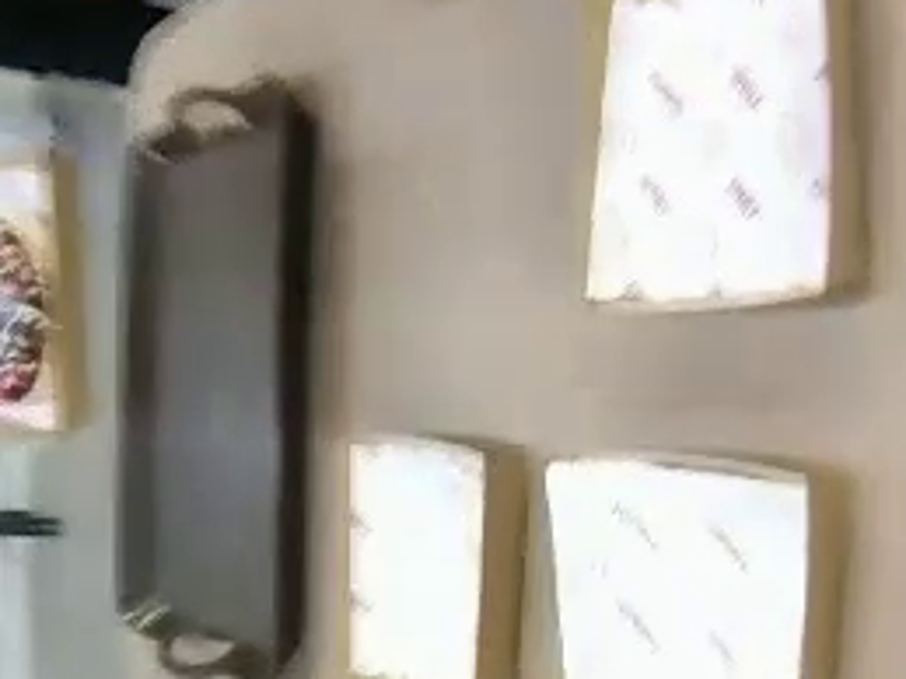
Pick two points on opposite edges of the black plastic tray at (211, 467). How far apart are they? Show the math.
Actual span: about 41.1 cm
Opposite edges: (209, 676), (222, 91)
Span in the image = sqrt((222 - 209)^2 + (676 - 91)^2) = 585 px
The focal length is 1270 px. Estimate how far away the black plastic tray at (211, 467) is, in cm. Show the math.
Depth = focal length * actual span / span in the image = 1270 * 41.1 / 585 = 89.2 cm
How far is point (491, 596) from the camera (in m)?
0.593
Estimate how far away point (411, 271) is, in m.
0.665
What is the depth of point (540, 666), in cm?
57.8
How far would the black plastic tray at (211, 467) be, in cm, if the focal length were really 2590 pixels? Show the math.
Depth = focal length * actual span / span in the image = 2590 * 41.1 / 585 = 182.0 cm
